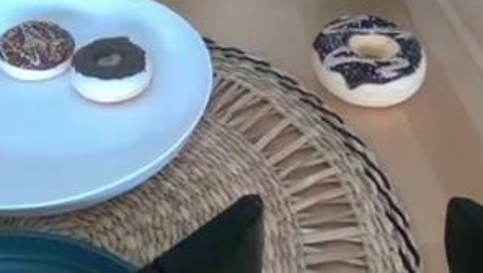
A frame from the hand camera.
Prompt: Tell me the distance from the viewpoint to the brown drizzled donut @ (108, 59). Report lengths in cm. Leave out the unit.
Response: 33.9

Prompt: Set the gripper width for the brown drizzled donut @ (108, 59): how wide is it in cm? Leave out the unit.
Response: 4.5

